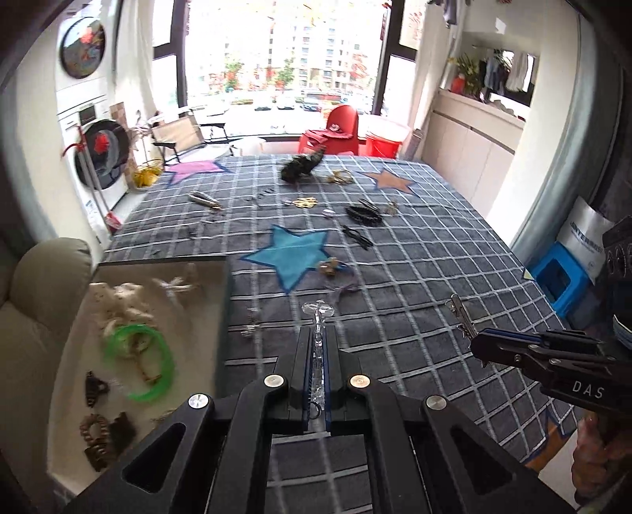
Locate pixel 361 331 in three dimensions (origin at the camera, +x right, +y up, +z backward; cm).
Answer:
(4.6, -6.4, -25.2)

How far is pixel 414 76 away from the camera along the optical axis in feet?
4.938

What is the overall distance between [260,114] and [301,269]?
6.895ft

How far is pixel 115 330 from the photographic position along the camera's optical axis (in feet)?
0.599

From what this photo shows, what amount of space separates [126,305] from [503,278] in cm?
53.8

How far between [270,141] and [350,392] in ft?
7.301

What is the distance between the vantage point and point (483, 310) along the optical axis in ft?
0.926

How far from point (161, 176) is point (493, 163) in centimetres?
180.6

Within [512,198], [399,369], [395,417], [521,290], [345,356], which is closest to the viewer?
[395,417]

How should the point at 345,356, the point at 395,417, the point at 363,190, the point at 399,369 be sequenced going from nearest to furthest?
the point at 395,417
the point at 345,356
the point at 399,369
the point at 363,190

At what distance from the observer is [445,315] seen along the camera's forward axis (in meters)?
0.274

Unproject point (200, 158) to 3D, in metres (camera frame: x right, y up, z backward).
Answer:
(-0.768, 0.725, -1.329)

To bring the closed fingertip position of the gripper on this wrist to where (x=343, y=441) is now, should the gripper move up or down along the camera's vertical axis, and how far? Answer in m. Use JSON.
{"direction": "down", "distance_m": 0.111}

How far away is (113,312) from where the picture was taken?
19.5 centimetres

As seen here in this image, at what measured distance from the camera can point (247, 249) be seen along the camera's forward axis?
0.326 metres

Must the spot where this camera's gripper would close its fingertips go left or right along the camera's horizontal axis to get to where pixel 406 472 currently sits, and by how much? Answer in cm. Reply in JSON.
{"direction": "right", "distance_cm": 2.1}

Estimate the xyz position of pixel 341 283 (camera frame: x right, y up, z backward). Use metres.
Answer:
(0.027, -0.016, -0.297)

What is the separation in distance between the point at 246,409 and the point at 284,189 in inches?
17.32

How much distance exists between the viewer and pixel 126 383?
0.171m

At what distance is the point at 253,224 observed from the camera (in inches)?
14.45

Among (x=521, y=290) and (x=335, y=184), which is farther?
(x=335, y=184)

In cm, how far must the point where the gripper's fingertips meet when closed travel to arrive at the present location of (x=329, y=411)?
6.1

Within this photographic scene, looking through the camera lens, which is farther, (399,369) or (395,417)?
(399,369)

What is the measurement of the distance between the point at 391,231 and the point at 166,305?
0.345 meters

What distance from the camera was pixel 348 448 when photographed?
0.547 ft

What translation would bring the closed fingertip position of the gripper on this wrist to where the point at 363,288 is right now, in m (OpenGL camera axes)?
(0.054, 0.013, -0.164)

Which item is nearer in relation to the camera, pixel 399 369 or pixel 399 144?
pixel 399 369
